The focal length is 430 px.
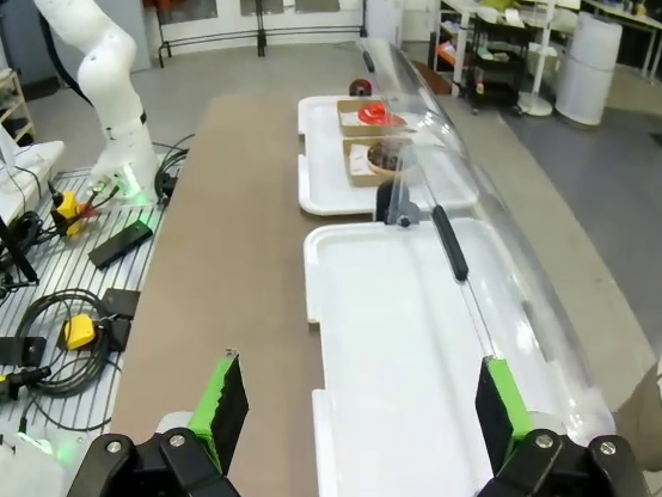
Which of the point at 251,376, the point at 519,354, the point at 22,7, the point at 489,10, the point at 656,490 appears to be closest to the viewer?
the point at 519,354

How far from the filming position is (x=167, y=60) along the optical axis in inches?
155.40

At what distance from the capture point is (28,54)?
3599 mm

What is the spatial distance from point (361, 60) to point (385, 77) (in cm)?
325.8

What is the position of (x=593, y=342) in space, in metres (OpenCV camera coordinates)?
(1.090, 0.392, 1.549)

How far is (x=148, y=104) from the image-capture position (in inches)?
124.77

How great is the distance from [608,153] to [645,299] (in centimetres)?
142.0

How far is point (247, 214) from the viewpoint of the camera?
738mm

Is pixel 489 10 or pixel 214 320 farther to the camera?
pixel 489 10

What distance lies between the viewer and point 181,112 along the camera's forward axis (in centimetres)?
299.2

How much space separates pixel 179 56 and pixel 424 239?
13.920 feet

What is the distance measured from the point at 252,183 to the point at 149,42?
3759 millimetres

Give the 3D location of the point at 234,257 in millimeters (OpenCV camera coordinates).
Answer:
(-149, 14, 662)

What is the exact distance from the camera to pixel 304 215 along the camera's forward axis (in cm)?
73.3

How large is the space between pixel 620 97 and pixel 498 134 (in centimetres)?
199.1

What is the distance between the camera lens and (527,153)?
258.0 centimetres

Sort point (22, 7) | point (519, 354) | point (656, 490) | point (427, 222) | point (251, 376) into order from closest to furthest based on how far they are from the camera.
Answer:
1. point (519, 354)
2. point (251, 376)
3. point (427, 222)
4. point (656, 490)
5. point (22, 7)

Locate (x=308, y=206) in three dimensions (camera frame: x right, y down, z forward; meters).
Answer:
(-0.037, -0.070, 0.713)

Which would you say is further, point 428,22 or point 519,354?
point 428,22

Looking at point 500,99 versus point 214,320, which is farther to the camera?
point 500,99

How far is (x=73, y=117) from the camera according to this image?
10.566ft

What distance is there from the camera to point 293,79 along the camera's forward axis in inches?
132.36

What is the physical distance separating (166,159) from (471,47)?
8.836 feet
